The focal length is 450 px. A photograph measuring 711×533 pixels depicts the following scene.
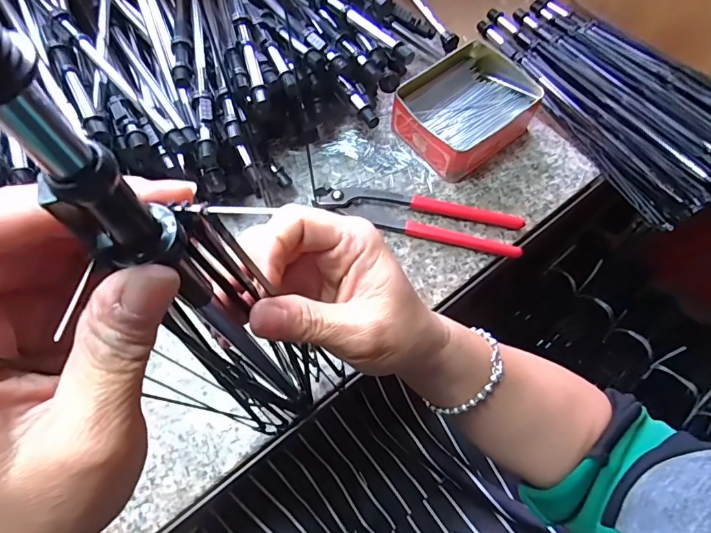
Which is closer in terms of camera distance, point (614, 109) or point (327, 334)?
point (327, 334)

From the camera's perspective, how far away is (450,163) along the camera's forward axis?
416 mm

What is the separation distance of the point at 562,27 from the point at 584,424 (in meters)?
0.466

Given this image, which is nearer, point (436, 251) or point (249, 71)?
point (249, 71)

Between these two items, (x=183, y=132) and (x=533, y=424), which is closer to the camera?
(x=533, y=424)

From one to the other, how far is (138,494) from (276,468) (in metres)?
0.180

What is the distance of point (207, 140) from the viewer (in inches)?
13.78

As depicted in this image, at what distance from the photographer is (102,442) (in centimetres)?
11.6

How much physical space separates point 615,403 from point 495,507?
19.9 cm

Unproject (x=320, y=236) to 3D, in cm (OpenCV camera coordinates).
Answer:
(-1.6, -1.3, 20.1)

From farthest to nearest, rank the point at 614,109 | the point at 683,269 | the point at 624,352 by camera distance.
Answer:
the point at 683,269, the point at 624,352, the point at 614,109

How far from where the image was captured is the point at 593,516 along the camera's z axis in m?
0.287

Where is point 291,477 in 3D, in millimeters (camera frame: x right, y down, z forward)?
(-70, 233, 494)

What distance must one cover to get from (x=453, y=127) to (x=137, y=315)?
0.382 m

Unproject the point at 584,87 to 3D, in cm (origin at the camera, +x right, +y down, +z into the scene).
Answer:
(24.7, -19.3, 48.1)

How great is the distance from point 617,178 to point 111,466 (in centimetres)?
47.5

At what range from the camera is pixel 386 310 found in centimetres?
20.8

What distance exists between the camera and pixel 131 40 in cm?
43.8

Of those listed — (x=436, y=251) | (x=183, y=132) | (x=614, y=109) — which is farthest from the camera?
(x=614, y=109)

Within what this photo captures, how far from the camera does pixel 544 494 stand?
31.4cm

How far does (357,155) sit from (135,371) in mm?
366

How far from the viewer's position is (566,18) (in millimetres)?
540

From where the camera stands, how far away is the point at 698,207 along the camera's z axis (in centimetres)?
39.9
